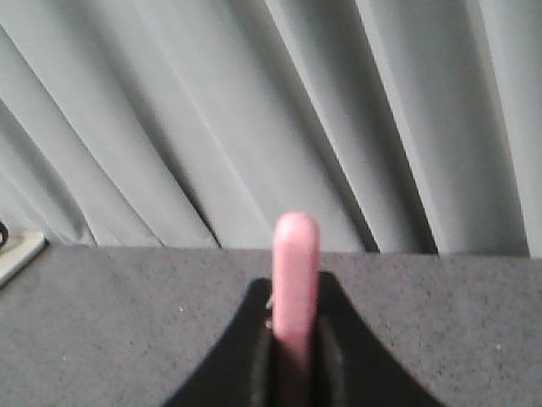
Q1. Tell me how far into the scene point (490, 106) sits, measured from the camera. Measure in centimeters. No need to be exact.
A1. 47 centimeters

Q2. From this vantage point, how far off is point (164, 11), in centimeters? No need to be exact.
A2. 52 centimeters

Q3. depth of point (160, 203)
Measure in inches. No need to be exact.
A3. 28 inches

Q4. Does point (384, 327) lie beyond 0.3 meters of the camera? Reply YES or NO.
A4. YES

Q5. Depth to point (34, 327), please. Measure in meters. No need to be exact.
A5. 0.75 meters

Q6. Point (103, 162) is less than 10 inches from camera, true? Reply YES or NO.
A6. NO

